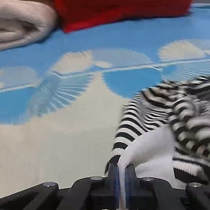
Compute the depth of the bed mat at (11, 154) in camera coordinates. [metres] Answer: 0.339 metres
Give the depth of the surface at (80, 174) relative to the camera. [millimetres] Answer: 289 millimetres
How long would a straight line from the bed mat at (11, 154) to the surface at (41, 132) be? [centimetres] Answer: 6.8 centimetres
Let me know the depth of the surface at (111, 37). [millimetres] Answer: 718 millimetres
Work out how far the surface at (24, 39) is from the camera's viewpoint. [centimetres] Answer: 80.9 centimetres
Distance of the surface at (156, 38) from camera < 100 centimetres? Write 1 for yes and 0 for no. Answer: 1
